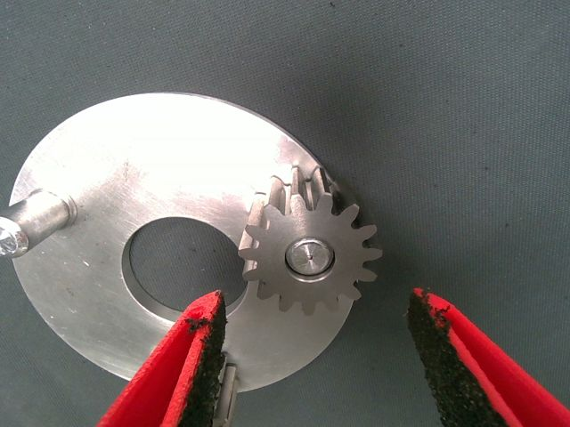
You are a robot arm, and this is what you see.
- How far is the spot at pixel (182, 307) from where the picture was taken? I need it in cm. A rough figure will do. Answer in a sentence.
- Along the camera's viewing axis, the spot at pixel (182, 307) is 15 centimetres out.
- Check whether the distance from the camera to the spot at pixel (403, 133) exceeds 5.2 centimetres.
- yep
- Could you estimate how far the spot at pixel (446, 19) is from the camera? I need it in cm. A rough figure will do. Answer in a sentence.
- The distance between the lens and the spot at pixel (446, 19) is 11 centimetres.
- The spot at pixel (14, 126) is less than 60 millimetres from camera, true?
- nope
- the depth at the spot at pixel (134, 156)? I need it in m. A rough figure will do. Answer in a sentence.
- From the lens, the spot at pixel (134, 156) is about 0.12 metres away.
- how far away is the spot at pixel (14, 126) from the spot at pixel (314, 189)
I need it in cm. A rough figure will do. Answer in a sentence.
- The 3D distance between the spot at pixel (314, 189) and the spot at pixel (14, 126) comes to 11 centimetres.
